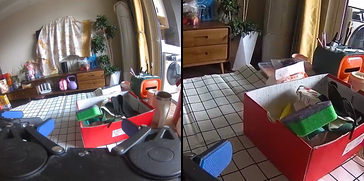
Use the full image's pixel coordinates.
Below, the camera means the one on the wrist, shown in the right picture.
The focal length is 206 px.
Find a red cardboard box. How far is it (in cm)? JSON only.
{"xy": [300, 150], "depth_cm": 30.8}
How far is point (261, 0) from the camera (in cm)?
181.0
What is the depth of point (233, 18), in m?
1.68
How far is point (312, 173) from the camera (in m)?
0.33
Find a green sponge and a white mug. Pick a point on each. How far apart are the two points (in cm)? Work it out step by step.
Green sponge: pixel (314, 119), depth ≈ 29.6 cm
White mug: pixel (360, 81), depth ≈ 64.9 cm
Difference across the image ≈ 19.6 cm
Depth difference = 64.9 - 29.6 = 35.3 cm
Straight-line distance = √(difference across the image² + depth difference²) = √(19.6² + 35.3²) = 40.4 cm
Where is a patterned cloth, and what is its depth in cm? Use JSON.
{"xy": [307, 93], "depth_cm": 43.8}
